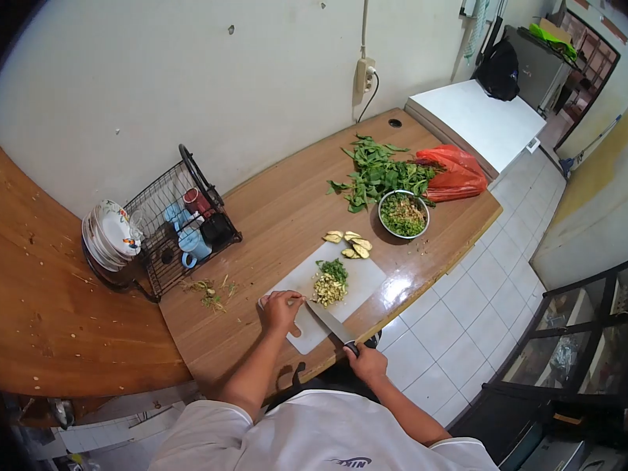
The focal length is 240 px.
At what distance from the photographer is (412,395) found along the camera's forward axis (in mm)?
1140

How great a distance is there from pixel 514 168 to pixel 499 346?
1.79 m

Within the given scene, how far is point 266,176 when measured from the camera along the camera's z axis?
35.85 inches

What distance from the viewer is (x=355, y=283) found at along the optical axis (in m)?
0.74

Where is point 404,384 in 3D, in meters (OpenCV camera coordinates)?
(0.527, 0.897, 1.170)

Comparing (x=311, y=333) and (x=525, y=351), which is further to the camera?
(x=525, y=351)

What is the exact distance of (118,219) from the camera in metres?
0.56

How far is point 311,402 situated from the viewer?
402mm

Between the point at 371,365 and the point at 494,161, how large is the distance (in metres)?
0.97

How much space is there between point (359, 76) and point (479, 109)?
30.45 inches

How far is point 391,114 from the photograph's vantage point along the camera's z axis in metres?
1.04

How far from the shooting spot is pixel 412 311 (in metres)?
1.36

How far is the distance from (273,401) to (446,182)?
3.133ft

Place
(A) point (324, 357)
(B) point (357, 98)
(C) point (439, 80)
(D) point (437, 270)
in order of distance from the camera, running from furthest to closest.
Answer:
(C) point (439, 80) > (B) point (357, 98) > (D) point (437, 270) > (A) point (324, 357)

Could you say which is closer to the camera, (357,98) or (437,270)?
(437,270)

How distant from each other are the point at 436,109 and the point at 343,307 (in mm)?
1021

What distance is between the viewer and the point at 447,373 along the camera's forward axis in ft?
3.80

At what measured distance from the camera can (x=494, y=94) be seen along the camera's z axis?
1006 mm

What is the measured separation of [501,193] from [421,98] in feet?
4.52

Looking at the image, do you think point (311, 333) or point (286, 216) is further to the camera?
point (286, 216)

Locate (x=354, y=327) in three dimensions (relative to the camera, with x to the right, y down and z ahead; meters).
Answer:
(0.123, 0.283, 0.695)

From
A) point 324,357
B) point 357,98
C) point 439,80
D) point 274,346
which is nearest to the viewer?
point 274,346

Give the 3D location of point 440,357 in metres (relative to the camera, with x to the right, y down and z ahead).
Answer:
(0.782, 0.761, 1.212)
